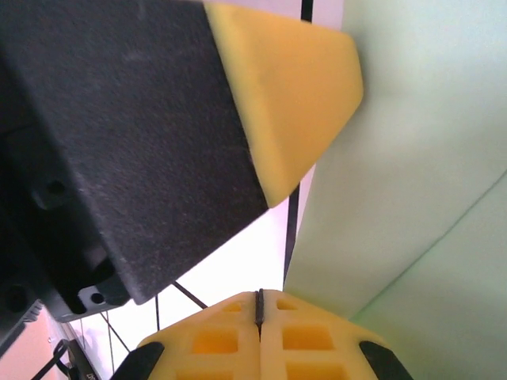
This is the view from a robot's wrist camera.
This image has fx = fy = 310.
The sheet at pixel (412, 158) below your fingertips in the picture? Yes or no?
no
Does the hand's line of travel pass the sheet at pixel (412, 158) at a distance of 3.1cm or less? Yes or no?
no
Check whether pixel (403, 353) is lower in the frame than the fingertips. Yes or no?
yes
